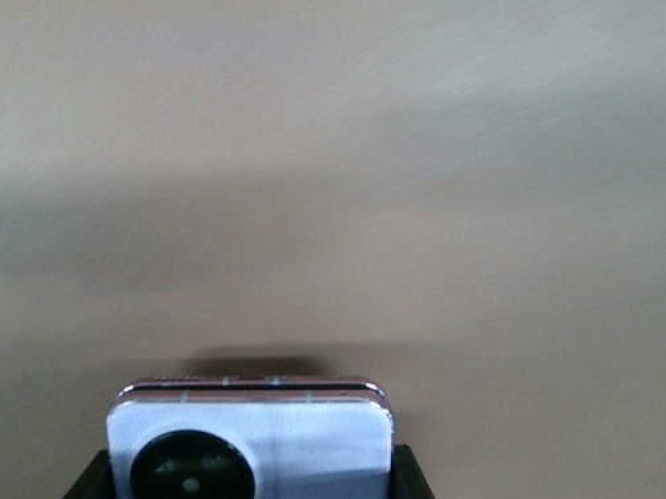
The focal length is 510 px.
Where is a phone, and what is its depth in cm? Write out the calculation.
Pixel: (252, 478)
Edges: (115, 483), (388, 483)
Size in pixels = 388 - 115 = 273 px
Real size ≈ 6.8 cm
Distance from the camera = focal length * real size / size in pixels = 510 * 6.8 / 273 = 12.7 cm
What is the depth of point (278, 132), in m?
0.148
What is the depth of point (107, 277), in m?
0.157
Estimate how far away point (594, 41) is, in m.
0.144
